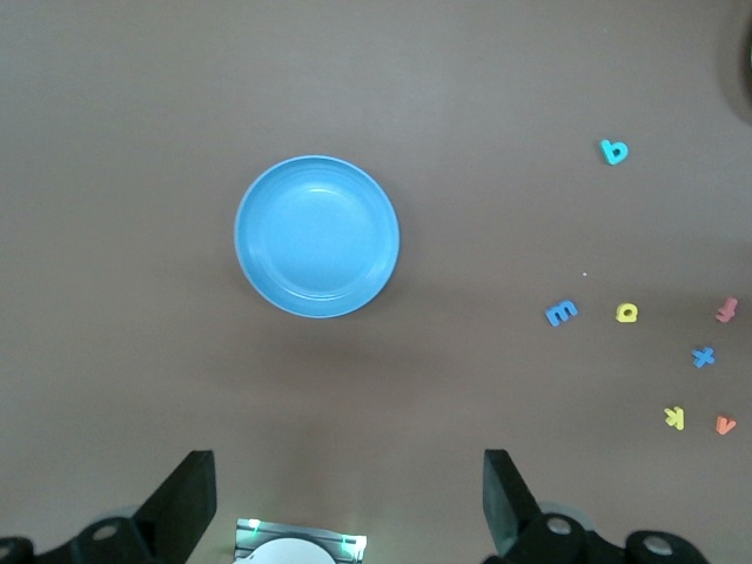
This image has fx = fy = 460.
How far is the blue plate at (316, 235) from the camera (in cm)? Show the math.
Real span ≈ 19.9 cm
Edges: (234, 236), (400, 236)
Span in the image = 400 - 234 = 166 px
Distance = focal length * real span / span in the image = 460 * 19.9 / 166 = 55.1 cm
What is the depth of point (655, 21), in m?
0.516
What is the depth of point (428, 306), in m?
0.596
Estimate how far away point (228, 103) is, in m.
0.534
